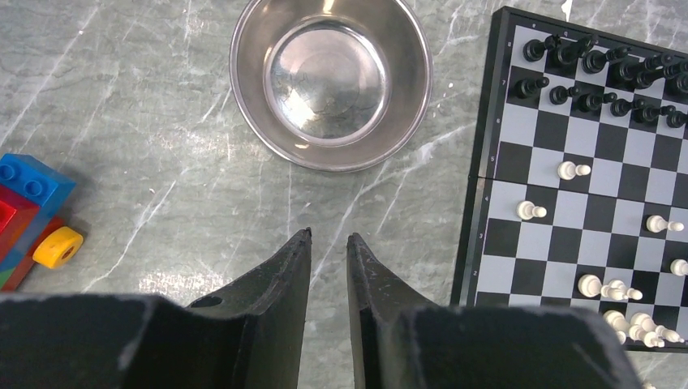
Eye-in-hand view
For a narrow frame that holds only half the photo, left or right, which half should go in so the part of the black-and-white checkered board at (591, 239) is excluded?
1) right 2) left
2
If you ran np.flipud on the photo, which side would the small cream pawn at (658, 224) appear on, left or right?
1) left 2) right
2
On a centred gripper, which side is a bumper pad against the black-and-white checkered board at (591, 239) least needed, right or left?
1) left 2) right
1
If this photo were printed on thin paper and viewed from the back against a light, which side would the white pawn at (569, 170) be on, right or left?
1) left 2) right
1
